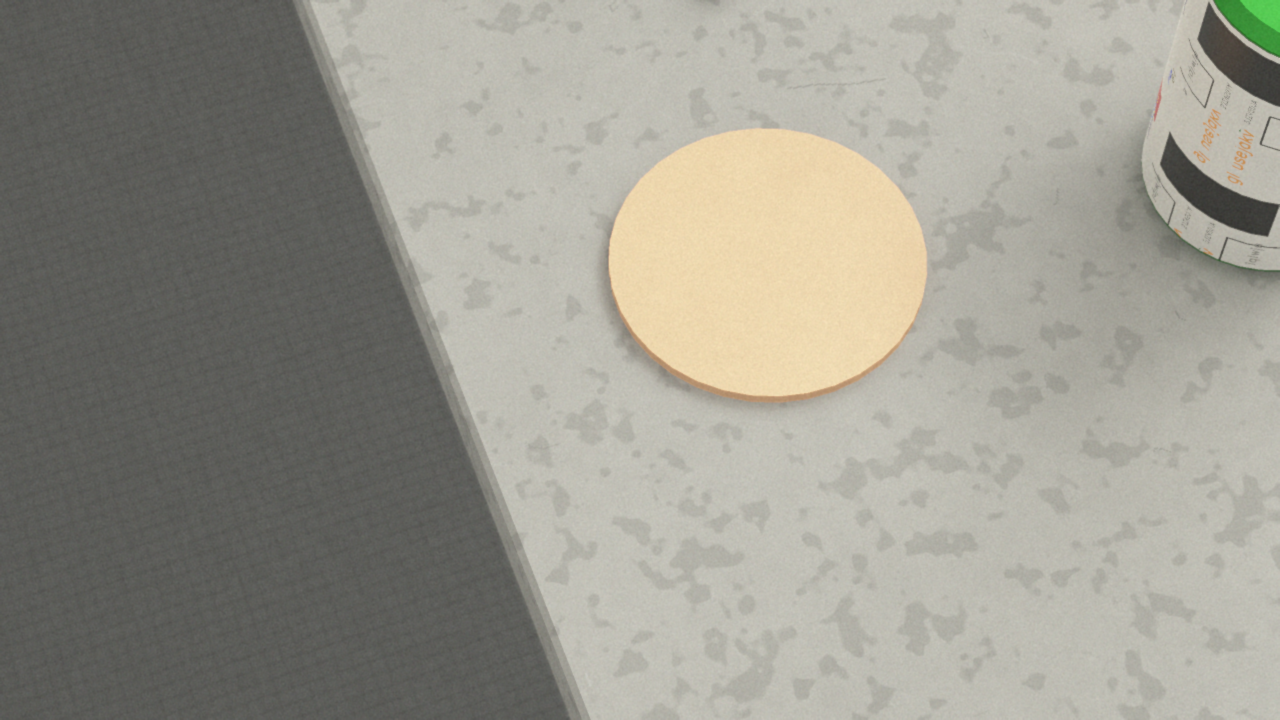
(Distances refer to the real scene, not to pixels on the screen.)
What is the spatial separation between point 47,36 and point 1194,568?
55.73 inches

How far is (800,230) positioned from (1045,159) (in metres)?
0.085

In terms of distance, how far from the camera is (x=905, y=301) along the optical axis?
78.5 cm

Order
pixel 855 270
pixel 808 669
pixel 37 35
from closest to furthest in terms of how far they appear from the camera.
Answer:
pixel 808 669 < pixel 855 270 < pixel 37 35

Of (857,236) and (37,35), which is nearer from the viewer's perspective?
(857,236)

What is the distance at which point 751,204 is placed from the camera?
0.803 m

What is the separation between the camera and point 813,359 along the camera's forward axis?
0.774 meters

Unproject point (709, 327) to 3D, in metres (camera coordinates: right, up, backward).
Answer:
(0.021, 0.010, -0.780)

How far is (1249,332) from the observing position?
2.571ft

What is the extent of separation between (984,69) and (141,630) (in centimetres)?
103.2

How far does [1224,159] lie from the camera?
0.753m

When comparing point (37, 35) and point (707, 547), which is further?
point (37, 35)

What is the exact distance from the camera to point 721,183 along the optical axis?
807 millimetres

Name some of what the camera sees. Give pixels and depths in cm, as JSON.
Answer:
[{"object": "coaster", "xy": [767, 265], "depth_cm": 79.2}]

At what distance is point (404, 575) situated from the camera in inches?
68.62

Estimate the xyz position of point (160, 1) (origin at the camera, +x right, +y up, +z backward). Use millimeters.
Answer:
(-373, 279, -1995)

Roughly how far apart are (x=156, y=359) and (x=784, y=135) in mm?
1089

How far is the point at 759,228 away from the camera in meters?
0.799
